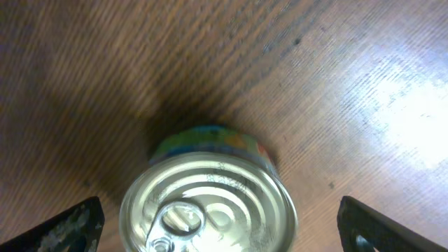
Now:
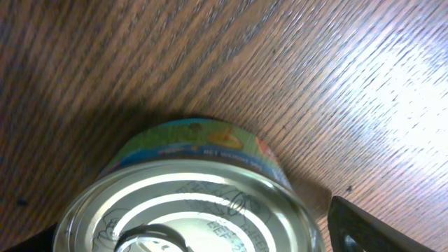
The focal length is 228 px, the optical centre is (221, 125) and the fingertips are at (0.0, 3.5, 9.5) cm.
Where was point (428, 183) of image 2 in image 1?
[390, 182]
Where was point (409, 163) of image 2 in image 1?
[375, 167]
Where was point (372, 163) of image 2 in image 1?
[348, 166]
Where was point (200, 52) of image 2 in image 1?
[228, 84]
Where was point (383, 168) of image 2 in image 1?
[356, 170]
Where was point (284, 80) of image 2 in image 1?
[286, 104]
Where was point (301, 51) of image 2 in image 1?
[299, 86]
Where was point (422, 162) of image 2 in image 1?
[384, 166]
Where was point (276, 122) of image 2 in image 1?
[279, 133]
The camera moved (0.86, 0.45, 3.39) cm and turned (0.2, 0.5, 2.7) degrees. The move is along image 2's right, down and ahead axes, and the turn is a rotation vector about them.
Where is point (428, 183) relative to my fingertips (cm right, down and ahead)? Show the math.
Match in image 1: (390, 182)
Lens distortion: small
Without the rotation = (390, 182) rotated by (-0.2, -0.5, -2.7) degrees = (390, 175)
Parallax in x = 390 - 428 = -38 px
Pixels from centre = 390 - 221 = 169 px
Depth = (focal length × move right - pixels from centre × move ahead) / parallax = (228 × 0.86 - 169 × 3.39) / (-38) = (196.08 - 572.91) / (-38) = -376.83 / (-38) = 9.9 cm
Right of the camera = (x - centre x) × depth / focal length = (428 - 221) × 9.9 / 228 = 9.0 cm
Down from the camera = (y - centre y) × depth / focal length = (183 - 125) × 9.9 / 228 = 2.5 cm
From the fingertips = (right, down, depth) - fingertips = (9.0, 2.5, 9.9) - (0.0, 3.5, 9.5) = (9.0, -1.0, 0.4) cm
Is that point where the fingertips would close? no
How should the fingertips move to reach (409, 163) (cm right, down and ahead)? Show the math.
Match in image 1: (375, 167)
Lens distortion: small
Without the rotation = (375, 167) rotated by (-0.2, -0.5, -2.7) degrees = (374, 160)
Parallax in x = 374 - 409 = -35 px
Pixels from centre = 374 - 221 = 153 px
Depth = (focal length × move right - pixels from centre × move ahead) / parallax = (228 × 0.86 - 153 × 3.39) / (-35) = (196.08 - 518.67) / (-35) = -322.59 / (-35) = 9.2 cm
Right of the camera = (x - centre x) × depth / focal length = (409 - 221) × 9.2 / 228 = 7.6 cm
Down from the camera = (y - centre y) × depth / focal length = (163 - 125) × 9.2 / 228 = 1.5 cm
From the fingertips = (right, down, depth) - fingertips = (7.6, 1.5, 9.2) - (0.0, 3.5, 9.5) = (7.6, -2.0, -0.3) cm
Is that point where the fingertips would close? no
